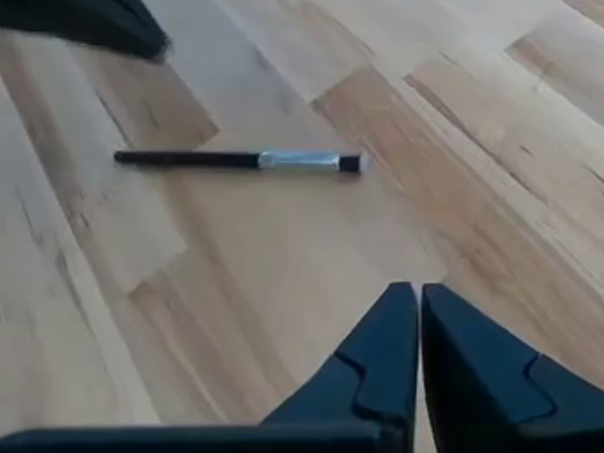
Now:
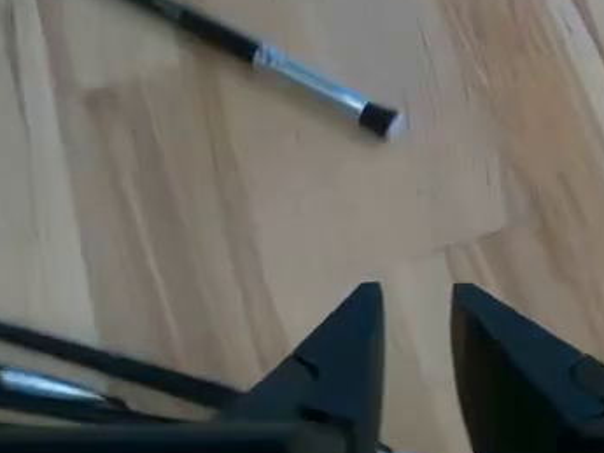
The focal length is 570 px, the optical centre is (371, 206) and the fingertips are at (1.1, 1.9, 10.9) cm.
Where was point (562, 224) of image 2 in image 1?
[486, 257]
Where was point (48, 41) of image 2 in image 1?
[93, 268]
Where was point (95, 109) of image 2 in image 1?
[136, 299]
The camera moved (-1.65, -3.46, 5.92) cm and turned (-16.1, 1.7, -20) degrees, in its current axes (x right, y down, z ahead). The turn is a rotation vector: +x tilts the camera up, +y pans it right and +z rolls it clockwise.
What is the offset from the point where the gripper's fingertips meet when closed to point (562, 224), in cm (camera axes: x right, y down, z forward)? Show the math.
Same point in image 1: (486, 257)
Lens distortion: small
With the camera's turn undone = (486, 257) rotated by (16.1, -1.7, 20) degrees = (473, 133)
Parallax in y = 133 - 224 = -91 px
Pixels from centre = 133 - 206 = -73 px
Depth = (focal length * move down - pixels from centre * move ahead) / parallax = (570 * (-3.46) - (-73) * 5.92) / (-91) = (-1972.2 - (-432.16)) / (-91) = -1540.04 / (-91) = 16.9 cm
Right of the camera = (x - centre x) * depth / focal length = (562 - 371) * 16.9 / 570 = 5.7 cm
Down from the camera = (y - centre y) * depth / focal length = (224 - 206) * 16.9 / 570 = 0.5 cm
Offset = (right, down, depth) - fingertips = (5.7, 0.5, 16.9) - (1.1, 1.9, 10.9) = (4.6, -1.4, 6.0) cm
Is that point where the fingertips would close? no
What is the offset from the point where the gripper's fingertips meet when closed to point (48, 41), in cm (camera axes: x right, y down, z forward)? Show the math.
Same point in image 1: (93, 268)
Lens distortion: small
With the camera's turn undone = (93, 268) rotated by (16.1, -1.7, 20) degrees = (86, 2)
Parallax in y = 2 - 41 = -39 px
Pixels from centre = 2 - 206 = -204 px
Depth = (focal length * move down - pixels from centre * move ahead) / parallax = (570 * (-3.46) - (-204) * 5.92) / (-39) = (-1972.2 - (-1207.68)) / (-39) = -764.52 / (-39) = 19.6 cm
Right of the camera ~ -11.3 cm
Down from the camera ~ -5.7 cm
Offset = (right, down, depth) - fingertips = (-11.3, -5.7, 19.6) - (1.1, 1.9, 10.9) = (-12.4, -7.6, 8.7) cm
Is that point where the fingertips would close? no
